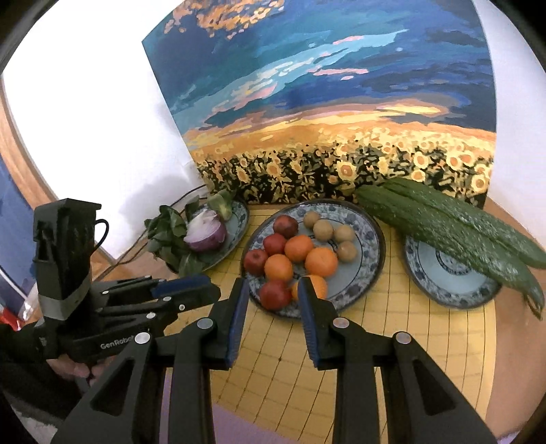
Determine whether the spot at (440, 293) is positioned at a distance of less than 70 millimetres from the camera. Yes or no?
No
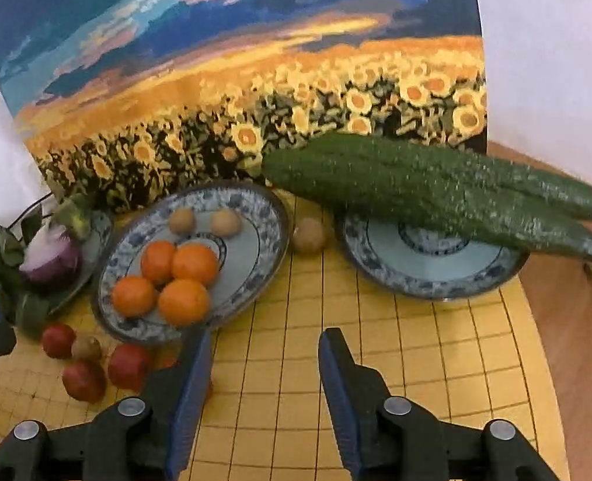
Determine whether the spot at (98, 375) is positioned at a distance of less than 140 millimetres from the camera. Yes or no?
No
